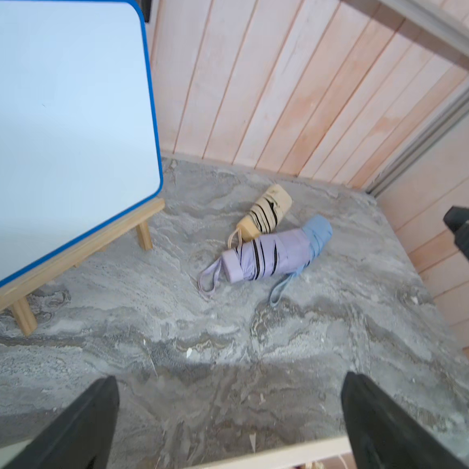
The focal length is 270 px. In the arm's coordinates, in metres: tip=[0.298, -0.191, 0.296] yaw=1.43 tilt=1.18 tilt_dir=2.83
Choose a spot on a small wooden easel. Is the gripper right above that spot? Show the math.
Small wooden easel: pixel (61, 260)
Going straight down, the gripper lands at: (136, 440)
Gap right in the picture ≈ -0.114 m
Gap up in the picture ≈ 0.137 m
Picture right, in the arm's axes = (cos(yaw), sin(yaw)) = (cos(1.43), sin(1.43)) = (0.140, 0.990)
Picture up, in the arm's axes = (-sin(yaw), cos(yaw)) = (-0.990, 0.140)
Move = gap right × picture right + gap up × picture up = -0.114 × (0.140, 0.990) + 0.137 × (-0.990, 0.140) = (-0.152, -0.094) m
Target = tip + move = (0.298, -0.191) + (-0.152, -0.094) = (0.146, -0.285) m
Length of the move = √((-0.152)² + (-0.094)²) = 0.179 m
Lined up (within 0.02 m)? 0.179 ≥ 0.02, so no
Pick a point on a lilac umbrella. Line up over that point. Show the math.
Lilac umbrella: pixel (269, 257)
Going straight down, the gripper lands at: (136, 440)
Gap right in the picture ≈ 0.159 m
Gap up in the picture ≈ 0.228 m
Picture right, in the arm's axes = (cos(yaw), sin(yaw)) = (cos(1.43), sin(1.43)) = (0.140, 0.990)
Picture up, in the arm's axes = (-sin(yaw), cos(yaw)) = (-0.990, 0.140)
Move = gap right × picture right + gap up × picture up = 0.159 × (0.140, 0.990) + 0.228 × (-0.990, 0.140) = (-0.203, 0.189) m
Target = tip + move = (0.298, -0.191) + (-0.203, 0.189) = (0.095, -0.002) m
Length of the move = √((-0.203)² + 0.189²) = 0.277 m
Lined up before the move (within 0.02 m)? 0.277 ≥ 0.02, so no
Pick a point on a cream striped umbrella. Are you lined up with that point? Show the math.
Cream striped umbrella: pixel (265, 213)
Going straight down, the gripper lands at: (136, 440)
Gap right in the picture ≈ 0.165 m
Gap up in the picture ≈ 0.329 m
Picture right, in the arm's axes = (cos(yaw), sin(yaw)) = (cos(1.43), sin(1.43)) = (0.140, 0.990)
Picture up, in the arm's axes = (-sin(yaw), cos(yaw)) = (-0.990, 0.140)
Move = gap right × picture right + gap up × picture up = 0.165 × (0.140, 0.990) + 0.329 × (-0.990, 0.140) = (-0.303, 0.209) m
Target = tip + move = (0.298, -0.191) + (-0.303, 0.209) = (-0.005, 0.018) m
Length of the move = √((-0.303)² + 0.209²) = 0.368 m
Lined up (within 0.02 m)? 0.368 ≥ 0.02, so no
